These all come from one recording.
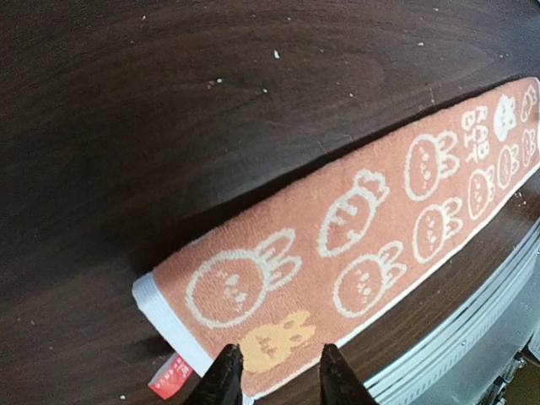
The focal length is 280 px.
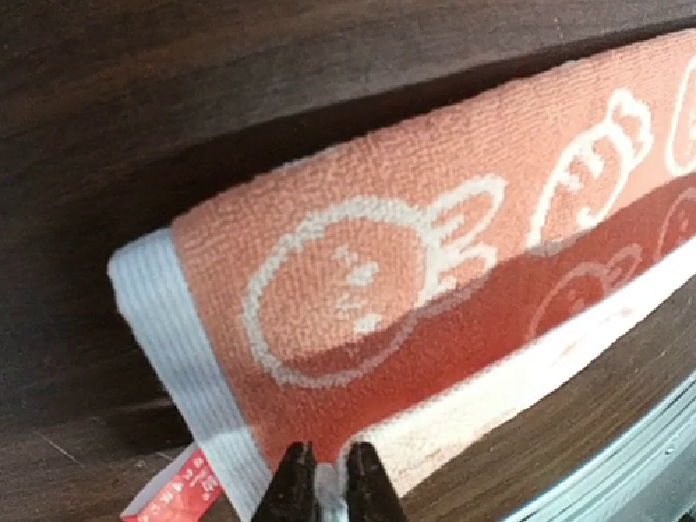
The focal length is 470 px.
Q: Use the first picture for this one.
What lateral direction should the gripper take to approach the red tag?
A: left
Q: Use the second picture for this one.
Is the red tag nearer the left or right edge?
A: left
